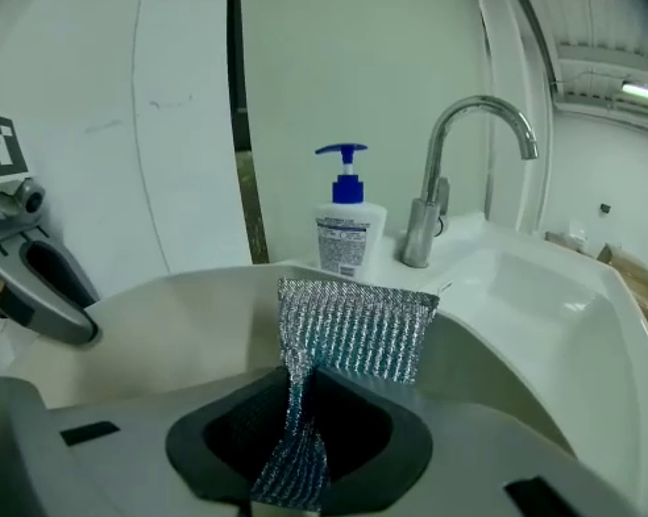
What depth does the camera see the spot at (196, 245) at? I'd estimate 7.5 inches.
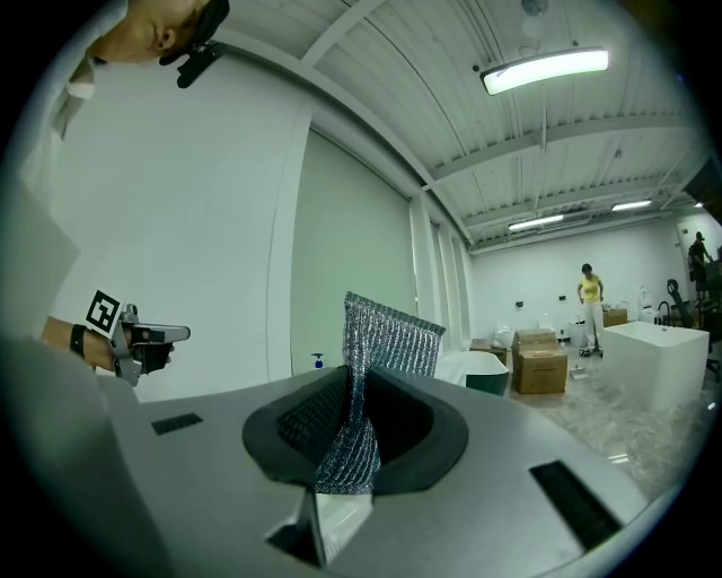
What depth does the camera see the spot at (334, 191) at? I'd estimate 46.3 inches.
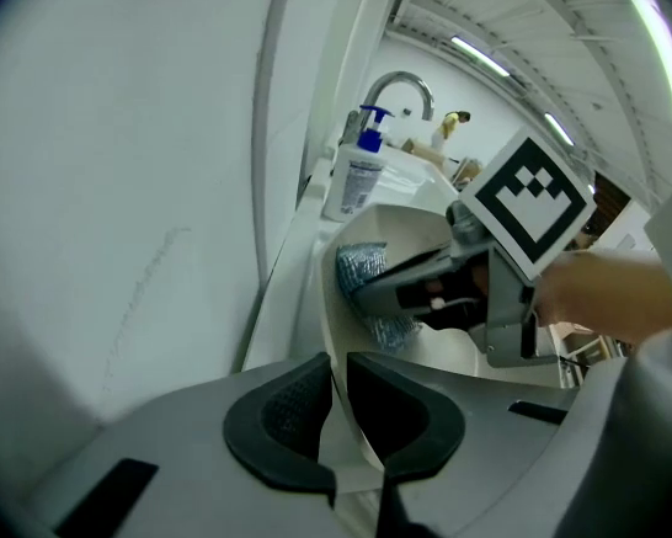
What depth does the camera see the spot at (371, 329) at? I'd estimate 6.8 inches.
